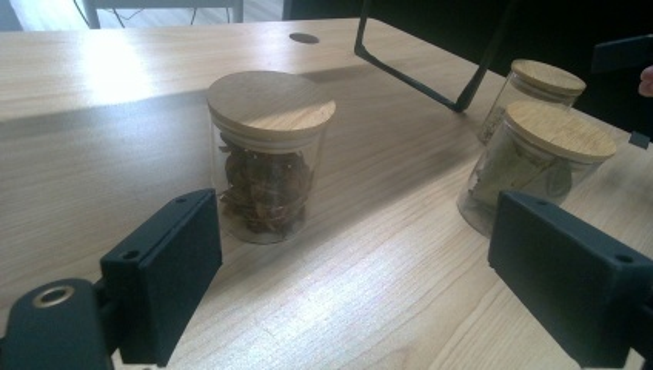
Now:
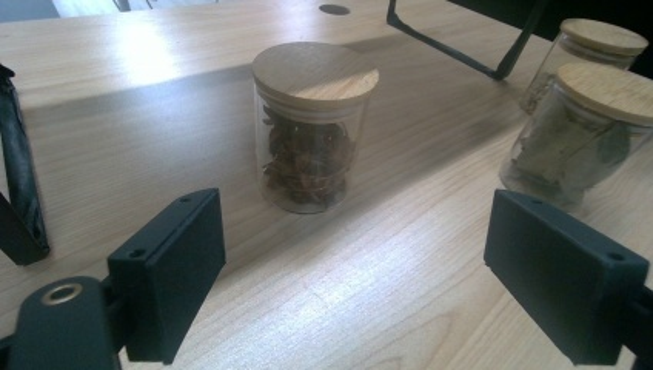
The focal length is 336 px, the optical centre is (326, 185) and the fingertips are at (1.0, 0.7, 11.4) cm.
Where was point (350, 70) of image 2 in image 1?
[307, 100]
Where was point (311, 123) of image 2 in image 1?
[266, 152]
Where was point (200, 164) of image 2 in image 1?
[154, 190]
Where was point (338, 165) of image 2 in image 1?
[295, 195]
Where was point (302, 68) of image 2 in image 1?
[258, 97]
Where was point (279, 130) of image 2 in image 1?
[235, 158]
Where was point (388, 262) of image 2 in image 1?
[345, 295]
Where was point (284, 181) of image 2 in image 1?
[239, 210]
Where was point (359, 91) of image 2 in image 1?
[314, 122]
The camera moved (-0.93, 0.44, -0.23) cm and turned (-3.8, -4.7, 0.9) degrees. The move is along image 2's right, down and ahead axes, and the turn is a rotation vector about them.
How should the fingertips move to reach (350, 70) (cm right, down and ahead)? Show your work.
Same point in image 1: (307, 100)
Lens distortion: small
With the camera's turn undone = (307, 100) rotated by (3.8, 4.7, -0.9) degrees = (333, 76)
Parallax in x = 333 − 350 = -17 px
Pixels from centre = 333 − 326 = 7 px
Depth = (focal length × move right − pixels from centre × move ahead) ÷ parallax = (336 × (-0.93) − 7 × (-0.23)) ÷ (-17) = (-312.48 − (-1.61)) ÷ (-17) = -310.87 ÷ (-17) = 18.3 cm
Right of the camera = (x − centre x) × depth ÷ focal length = (350 − 326) × 18.3 ÷ 336 = 1.3 cm
Down from the camera = (y − centre y) × depth ÷ focal length = (70 − 185) × 18.3 ÷ 336 = -6.3 cm
From the fingertips = (right, down, depth) − fingertips = (1.3, -6.3, 18.3) − (1.0, 0.7, 11.4) = (0.3, -7.0, 6.9) cm
Between the fingers? no
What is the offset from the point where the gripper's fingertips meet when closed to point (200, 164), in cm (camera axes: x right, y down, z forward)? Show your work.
Same point in image 1: (154, 190)
Lens distortion: small, but there's too little parallax to triangulate reliably
Estimated depth ≈ 24.0 cm
Right of the camera = (x − centre x) × depth ÷ focal length = (200 − 326) × 24.0 ÷ 336 = -9.0 cm
Down from the camera = (y − centre y) × depth ÷ focal length = (164 − 185) × 24.0 ÷ 336 = -1.5 cm
From the fingertips = (right, down, depth) − fingertips = (-9.0, -1.5, 24.0) − (1.0, 0.7, 11.4) = (-10.0, -2.2, 12.6) cm
Between the fingers? no
